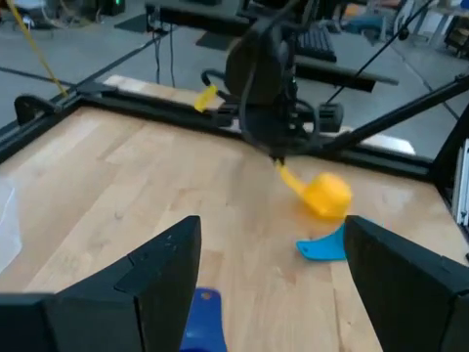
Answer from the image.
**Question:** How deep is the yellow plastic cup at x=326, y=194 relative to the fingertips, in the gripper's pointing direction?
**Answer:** 13.6 in from the fingertips.

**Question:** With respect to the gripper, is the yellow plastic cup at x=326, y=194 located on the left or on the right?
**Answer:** Looks like right.

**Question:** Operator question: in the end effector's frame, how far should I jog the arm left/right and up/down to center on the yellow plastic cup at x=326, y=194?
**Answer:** Shift 4.5 in to the right and 5.1 in down.

